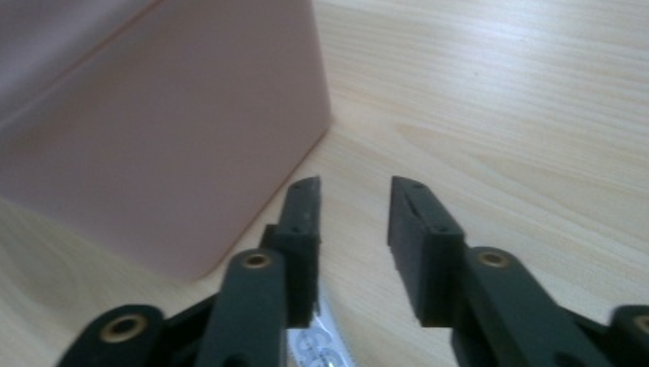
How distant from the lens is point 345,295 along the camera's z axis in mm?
176

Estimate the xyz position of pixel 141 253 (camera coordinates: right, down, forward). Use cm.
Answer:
(-7.9, 3.0, 14.7)

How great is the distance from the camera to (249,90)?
153 mm

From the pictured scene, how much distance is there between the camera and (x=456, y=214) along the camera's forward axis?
188 millimetres

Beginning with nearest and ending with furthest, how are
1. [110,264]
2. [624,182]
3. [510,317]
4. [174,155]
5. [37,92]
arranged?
[510,317], [37,92], [174,155], [624,182], [110,264]

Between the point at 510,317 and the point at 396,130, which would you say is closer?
the point at 510,317

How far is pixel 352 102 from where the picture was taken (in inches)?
9.64

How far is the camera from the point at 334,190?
0.686 ft

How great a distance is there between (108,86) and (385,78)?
0.191 m

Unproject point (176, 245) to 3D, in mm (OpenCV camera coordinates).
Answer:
(-69, 29, 160)

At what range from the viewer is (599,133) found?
0.650ft

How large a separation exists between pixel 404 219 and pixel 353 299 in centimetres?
9.9

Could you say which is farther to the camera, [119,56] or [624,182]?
[624,182]

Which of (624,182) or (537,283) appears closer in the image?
(537,283)

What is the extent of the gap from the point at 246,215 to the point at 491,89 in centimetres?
17.9

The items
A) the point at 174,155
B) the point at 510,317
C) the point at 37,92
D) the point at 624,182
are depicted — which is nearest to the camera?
the point at 510,317

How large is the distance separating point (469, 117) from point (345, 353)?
0.159 metres

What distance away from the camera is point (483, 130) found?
0.213 metres

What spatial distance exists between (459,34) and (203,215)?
0.229 metres

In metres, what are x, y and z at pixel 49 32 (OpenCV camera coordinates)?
(-0.071, -0.039, 0.088)

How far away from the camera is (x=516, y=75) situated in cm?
23.1

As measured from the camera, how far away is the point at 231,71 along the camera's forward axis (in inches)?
5.51

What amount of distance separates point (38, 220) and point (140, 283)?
0.105 m
